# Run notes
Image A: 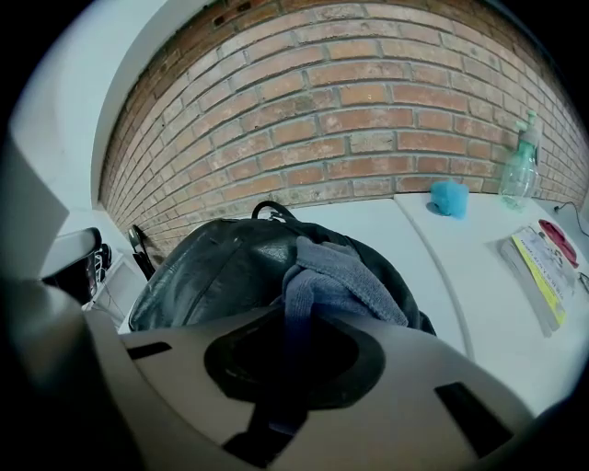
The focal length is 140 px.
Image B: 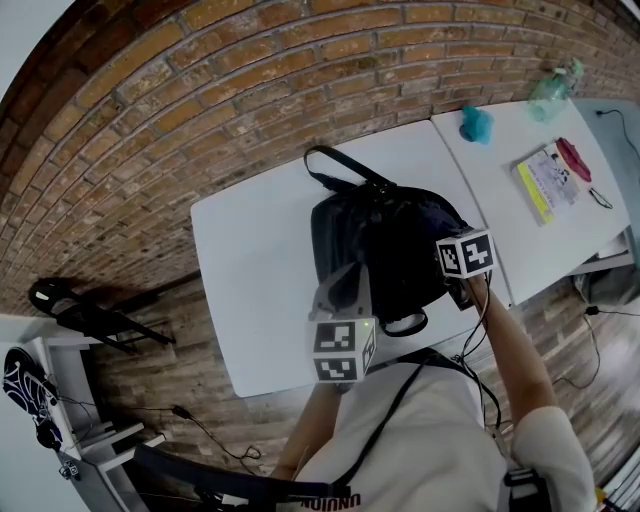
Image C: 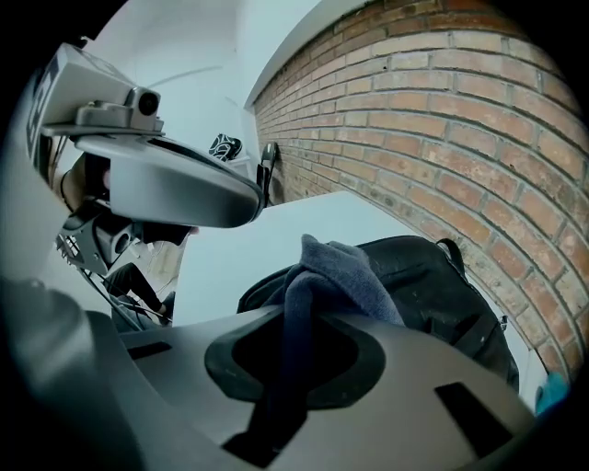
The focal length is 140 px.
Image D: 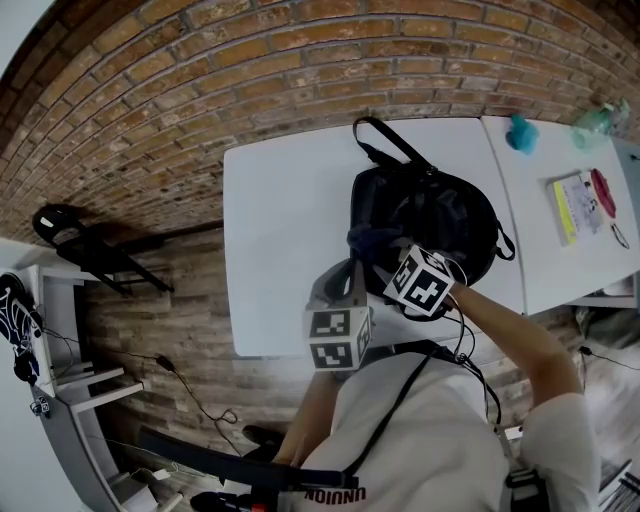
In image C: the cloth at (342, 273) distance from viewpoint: 10.3 cm
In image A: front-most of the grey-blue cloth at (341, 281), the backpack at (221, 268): The grey-blue cloth
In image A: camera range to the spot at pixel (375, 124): 24.6 cm
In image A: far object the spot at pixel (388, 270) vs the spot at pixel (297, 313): The spot at pixel (388, 270)
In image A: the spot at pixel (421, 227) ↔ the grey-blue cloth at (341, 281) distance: 26.2 cm
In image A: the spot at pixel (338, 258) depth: 11.7 cm
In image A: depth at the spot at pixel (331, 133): 28.4 cm
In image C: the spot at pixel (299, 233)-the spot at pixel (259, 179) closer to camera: The spot at pixel (299, 233)
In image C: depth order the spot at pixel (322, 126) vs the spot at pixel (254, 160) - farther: The spot at pixel (254, 160)
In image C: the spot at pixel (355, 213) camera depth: 40.6 cm
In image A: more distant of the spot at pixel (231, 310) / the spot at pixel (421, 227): The spot at pixel (421, 227)
